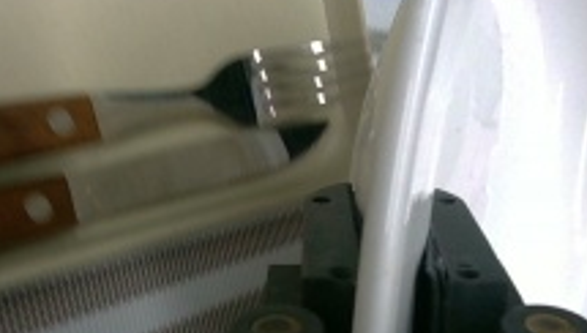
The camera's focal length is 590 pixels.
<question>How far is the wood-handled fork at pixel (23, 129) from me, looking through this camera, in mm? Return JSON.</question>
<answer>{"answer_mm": 142}</answer>
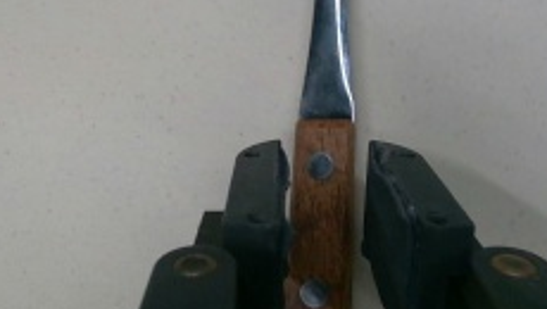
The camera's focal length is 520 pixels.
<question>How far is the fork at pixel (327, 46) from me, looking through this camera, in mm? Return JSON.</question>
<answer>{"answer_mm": 123}</answer>
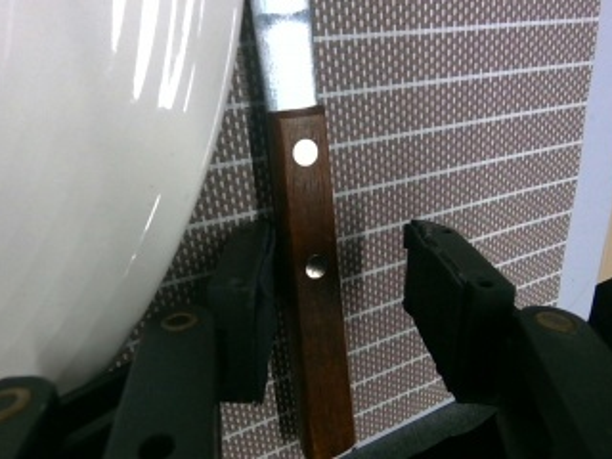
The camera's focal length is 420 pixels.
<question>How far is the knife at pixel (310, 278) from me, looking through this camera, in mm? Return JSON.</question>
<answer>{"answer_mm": 86}</answer>
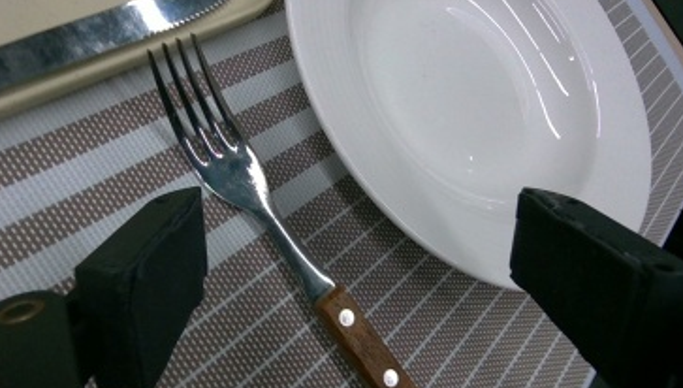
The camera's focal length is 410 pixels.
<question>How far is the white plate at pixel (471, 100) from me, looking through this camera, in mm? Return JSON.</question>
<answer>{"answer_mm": 214}</answer>
